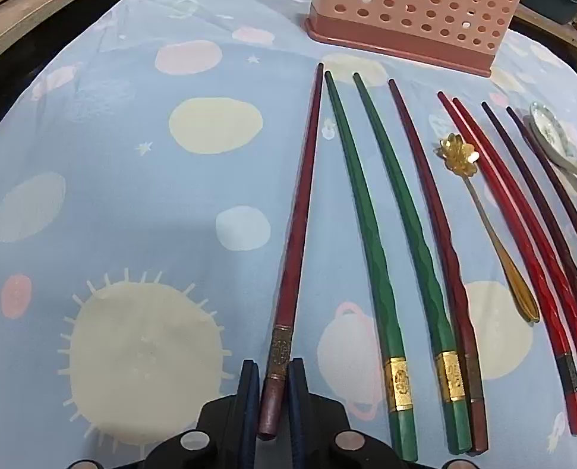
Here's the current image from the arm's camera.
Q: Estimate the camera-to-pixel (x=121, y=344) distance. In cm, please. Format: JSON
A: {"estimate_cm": 12.1}
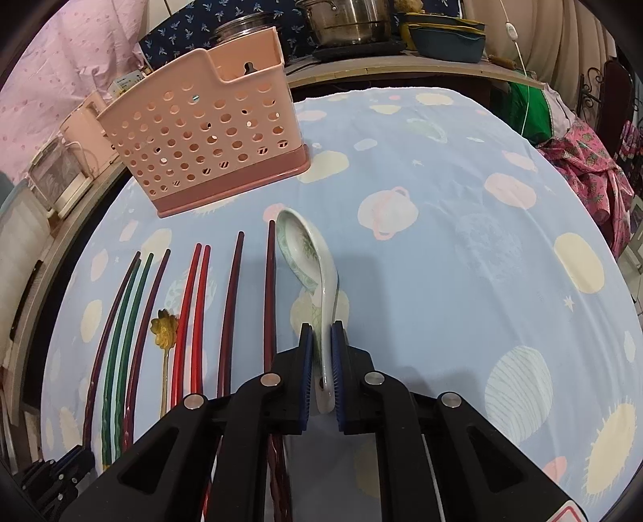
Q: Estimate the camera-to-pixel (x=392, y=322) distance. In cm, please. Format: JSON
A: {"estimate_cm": 12.1}
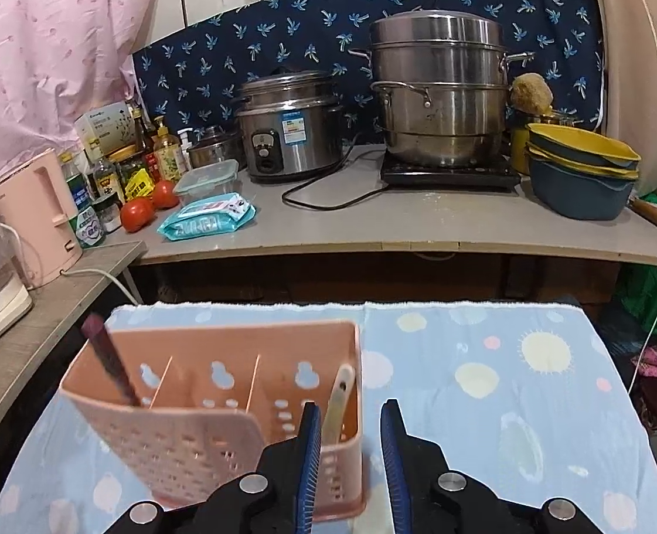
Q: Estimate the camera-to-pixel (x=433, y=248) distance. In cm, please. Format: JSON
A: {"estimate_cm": 52.6}
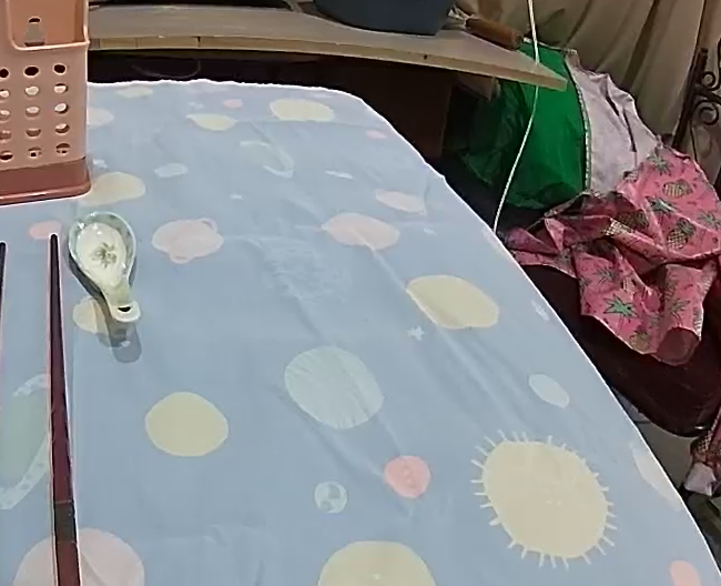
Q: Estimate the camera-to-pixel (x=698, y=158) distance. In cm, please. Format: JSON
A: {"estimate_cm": 127.0}
